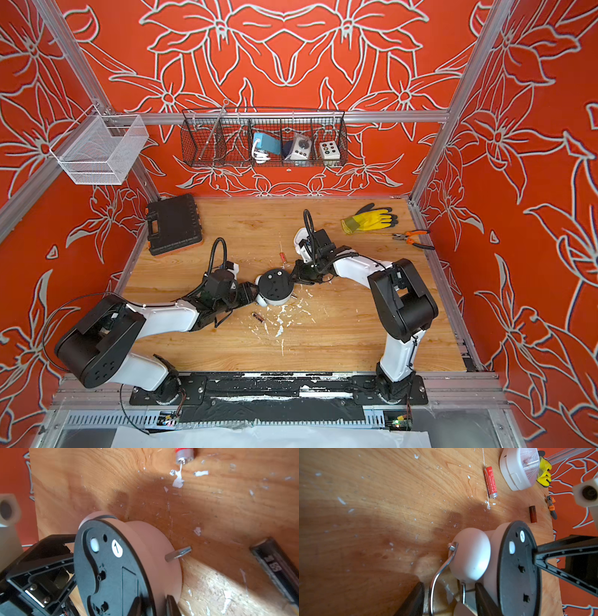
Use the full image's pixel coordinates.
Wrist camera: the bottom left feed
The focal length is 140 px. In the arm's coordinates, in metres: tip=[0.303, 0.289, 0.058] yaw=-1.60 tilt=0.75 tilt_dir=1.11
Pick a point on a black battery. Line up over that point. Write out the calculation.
Black battery: at (286, 576)
Spot straight below the gripper: (167, 593)
Error right in the image ≈ 0.065 m
Error up in the image ≈ 0.029 m
Image right, in the arm's axes = (cos(yaw), sin(yaw)) = (cos(-1.60), sin(-1.60)) = (-0.029, -1.000)
Image up, in the arm's axes = (-sin(yaw), cos(yaw)) = (1.000, -0.029)
Move = error right × image right + error up × image up = 0.065 × (-0.029, -1.000) + 0.029 × (1.000, -0.029) = (0.027, -0.066) m
Goal = tip + move = (0.303, 0.289) + (0.027, -0.066) = (0.330, 0.223) m
Distance to move = √(0.027² + (-0.066)²) = 0.071 m
Lined up to begin with (within 0.02 m)? 0.071 ≥ 0.02, so no
